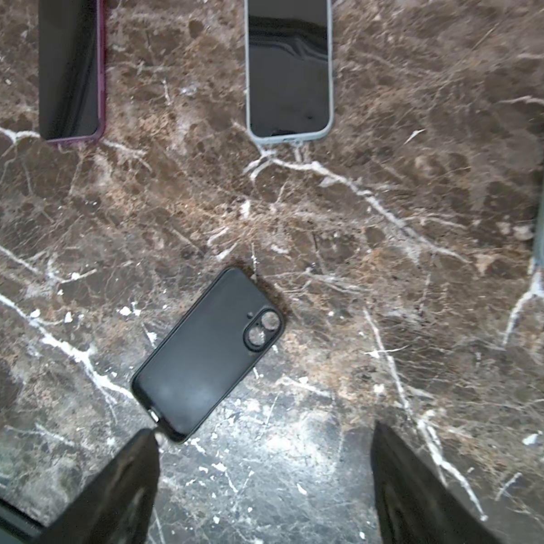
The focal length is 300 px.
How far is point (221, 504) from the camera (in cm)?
26.9
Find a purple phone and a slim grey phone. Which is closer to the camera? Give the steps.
Purple phone: at (70, 19), depth ≈ 30.8 cm
Slim grey phone: at (290, 93), depth ≈ 26.0 cm
Compare the depths: 26.0 < 30.8
Answer: slim grey phone
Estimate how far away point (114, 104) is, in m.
0.302
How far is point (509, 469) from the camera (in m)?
0.231
